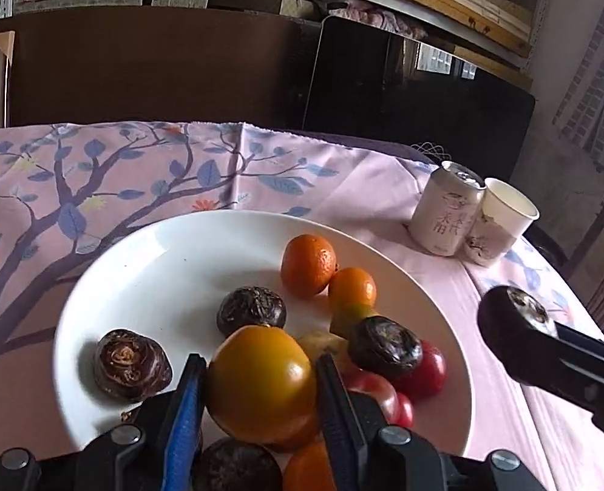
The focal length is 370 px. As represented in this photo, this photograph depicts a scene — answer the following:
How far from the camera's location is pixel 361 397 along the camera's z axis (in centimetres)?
9.4

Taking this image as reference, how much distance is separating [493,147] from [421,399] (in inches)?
53.89

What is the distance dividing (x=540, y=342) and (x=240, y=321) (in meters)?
0.164

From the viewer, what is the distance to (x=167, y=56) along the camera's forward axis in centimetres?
88.7

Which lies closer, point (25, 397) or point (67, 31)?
point (25, 397)

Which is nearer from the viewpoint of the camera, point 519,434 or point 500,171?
point 519,434

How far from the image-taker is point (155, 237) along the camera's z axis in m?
0.254

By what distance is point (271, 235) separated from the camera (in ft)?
1.000

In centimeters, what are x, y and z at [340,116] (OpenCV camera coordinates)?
(12.1, -38.9, 107.8)

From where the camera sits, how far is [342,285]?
0.259m

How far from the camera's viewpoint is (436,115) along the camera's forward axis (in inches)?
45.79

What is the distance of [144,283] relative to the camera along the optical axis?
0.775 feet

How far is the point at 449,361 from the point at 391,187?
11.82 inches

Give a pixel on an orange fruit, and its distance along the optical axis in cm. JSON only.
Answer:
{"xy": [261, 381], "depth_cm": 10.1}

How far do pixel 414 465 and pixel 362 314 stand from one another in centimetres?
16.6

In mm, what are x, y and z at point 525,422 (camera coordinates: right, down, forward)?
(187, 137, 239)

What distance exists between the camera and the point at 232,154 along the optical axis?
1.410 ft

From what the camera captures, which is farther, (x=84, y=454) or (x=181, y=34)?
(x=181, y=34)
